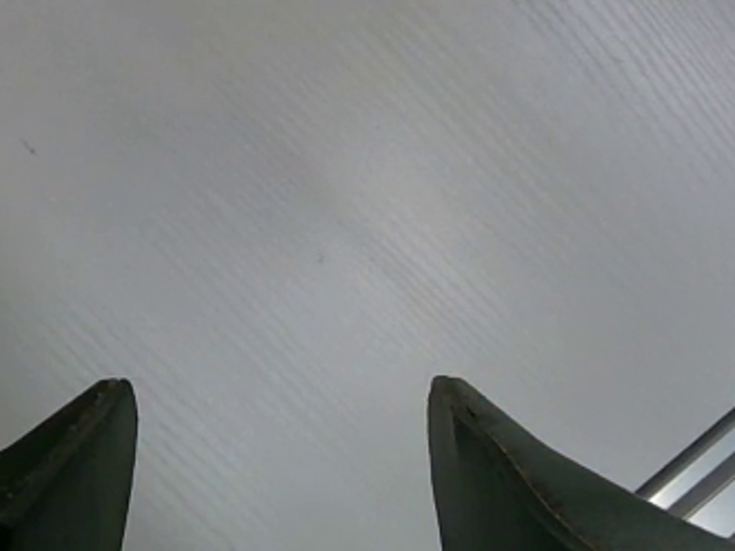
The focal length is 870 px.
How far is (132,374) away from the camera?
1.111 ft

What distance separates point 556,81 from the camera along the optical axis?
0.335 metres

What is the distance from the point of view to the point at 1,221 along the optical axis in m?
0.318

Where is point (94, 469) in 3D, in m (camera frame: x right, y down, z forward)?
(-0.037, 0.027, 0.115)

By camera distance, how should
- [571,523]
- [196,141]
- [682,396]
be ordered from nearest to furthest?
[571,523] < [196,141] < [682,396]

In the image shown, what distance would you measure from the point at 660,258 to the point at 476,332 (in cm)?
7.8

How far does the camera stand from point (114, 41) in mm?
309

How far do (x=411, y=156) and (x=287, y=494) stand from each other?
5.80 inches

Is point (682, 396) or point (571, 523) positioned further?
point (682, 396)

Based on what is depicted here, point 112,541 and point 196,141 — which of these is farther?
point 196,141

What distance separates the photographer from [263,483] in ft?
1.170

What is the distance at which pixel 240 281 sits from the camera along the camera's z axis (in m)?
0.336

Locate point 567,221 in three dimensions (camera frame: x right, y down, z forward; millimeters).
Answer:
(77, -21, 348)

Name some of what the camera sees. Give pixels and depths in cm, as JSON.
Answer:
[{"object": "table", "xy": [218, 89], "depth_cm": 31.8}]

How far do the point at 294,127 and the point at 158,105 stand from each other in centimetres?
5.1

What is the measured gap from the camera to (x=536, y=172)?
13.46 inches

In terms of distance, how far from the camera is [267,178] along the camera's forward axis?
32.8cm

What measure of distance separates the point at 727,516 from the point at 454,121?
0.689 ft
